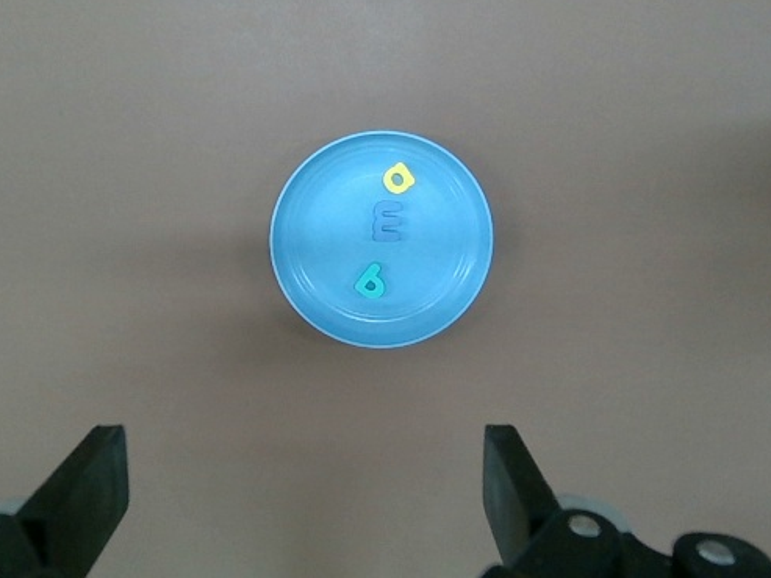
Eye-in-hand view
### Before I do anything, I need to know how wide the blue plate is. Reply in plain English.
I'd estimate 196 mm.

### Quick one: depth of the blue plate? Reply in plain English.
Roughly 550 mm.

